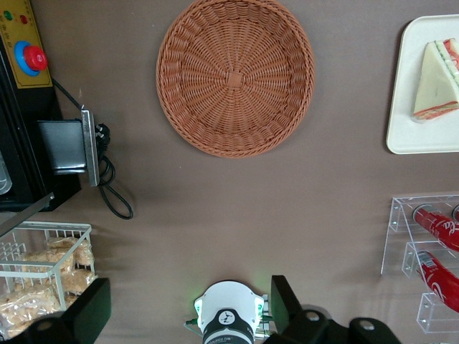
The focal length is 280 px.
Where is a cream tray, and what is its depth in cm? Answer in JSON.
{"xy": [429, 136], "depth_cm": 59.2}
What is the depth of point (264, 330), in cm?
75.9
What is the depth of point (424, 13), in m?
0.517
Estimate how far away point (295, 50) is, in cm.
50.8
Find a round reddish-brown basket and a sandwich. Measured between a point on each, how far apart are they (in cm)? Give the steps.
Round reddish-brown basket: at (235, 76), depth ≈ 55.0 cm
Sandwich: at (436, 71), depth ≈ 53.2 cm
Difference in the image plane ≈ 38.6 cm
Depth difference = 55.0 - 53.2 = 1.8 cm
Straight-line distance = √(difference in the image plane² + depth difference²) = √(38.6² + 1.8²) = 38.6 cm
